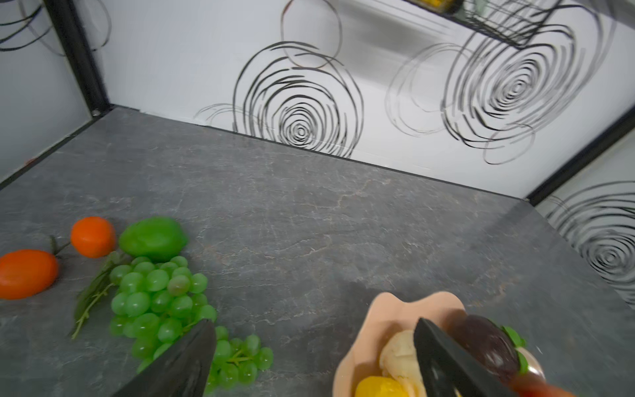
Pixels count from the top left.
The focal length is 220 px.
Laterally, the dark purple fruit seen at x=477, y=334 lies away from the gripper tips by 17 cm to the right.
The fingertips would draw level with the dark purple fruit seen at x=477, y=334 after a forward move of 8 cm.
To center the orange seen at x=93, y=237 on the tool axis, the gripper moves 24 cm to the left and 5 cm down.
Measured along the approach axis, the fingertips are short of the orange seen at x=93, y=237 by 14 cm.
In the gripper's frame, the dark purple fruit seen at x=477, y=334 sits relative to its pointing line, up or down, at 13 cm down.
